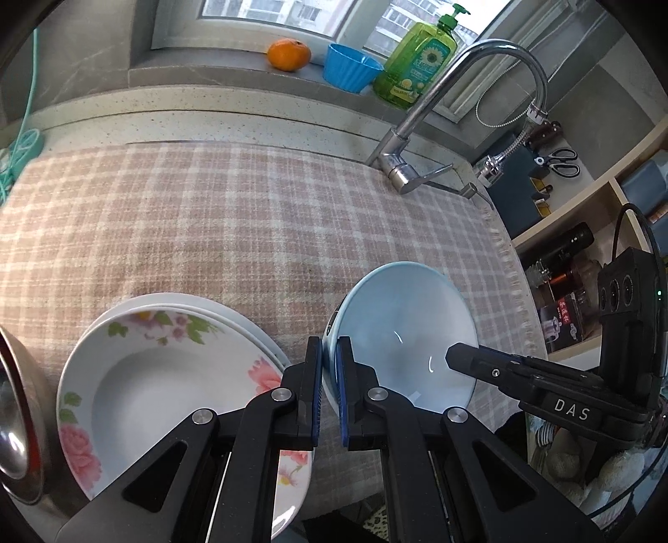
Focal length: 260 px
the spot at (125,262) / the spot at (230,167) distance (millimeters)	164
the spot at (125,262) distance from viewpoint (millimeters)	179
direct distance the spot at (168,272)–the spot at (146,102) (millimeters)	345
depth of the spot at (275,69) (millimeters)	328
